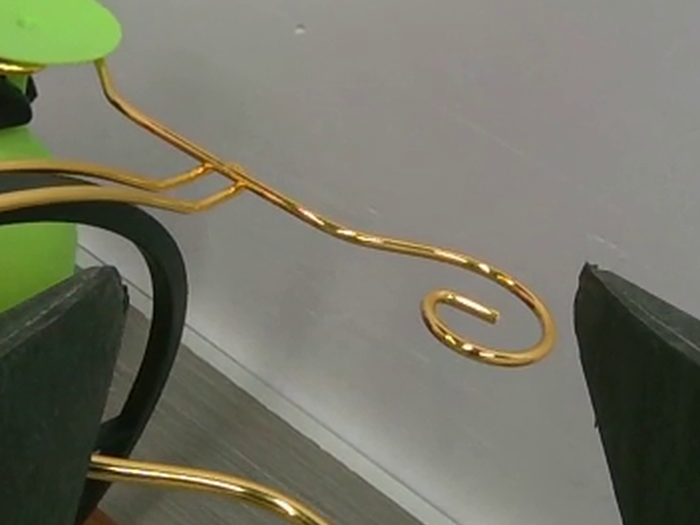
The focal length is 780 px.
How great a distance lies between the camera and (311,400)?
1.781 ft

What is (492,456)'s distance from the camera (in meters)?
0.484

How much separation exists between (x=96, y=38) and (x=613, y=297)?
0.251 m

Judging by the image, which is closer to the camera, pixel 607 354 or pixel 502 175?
pixel 607 354

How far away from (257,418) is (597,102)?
29.1cm

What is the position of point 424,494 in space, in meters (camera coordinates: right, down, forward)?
(0.049, 0.150, 0.522)

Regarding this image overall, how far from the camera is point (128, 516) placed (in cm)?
43.7

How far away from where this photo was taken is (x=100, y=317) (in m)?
0.139

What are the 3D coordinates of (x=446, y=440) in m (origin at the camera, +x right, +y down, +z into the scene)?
(0.060, 0.110, 0.497)

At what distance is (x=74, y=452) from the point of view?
0.129 metres

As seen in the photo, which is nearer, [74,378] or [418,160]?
[74,378]

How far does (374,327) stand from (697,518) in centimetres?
38.8

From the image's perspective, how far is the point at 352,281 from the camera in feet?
1.572

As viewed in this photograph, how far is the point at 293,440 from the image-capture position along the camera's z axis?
0.509m

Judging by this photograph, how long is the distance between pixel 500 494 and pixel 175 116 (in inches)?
12.25

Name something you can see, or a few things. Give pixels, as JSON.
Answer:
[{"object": "gold curl", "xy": [488, 313]}]

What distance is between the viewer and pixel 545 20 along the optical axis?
0.353 metres

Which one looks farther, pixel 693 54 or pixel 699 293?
pixel 699 293
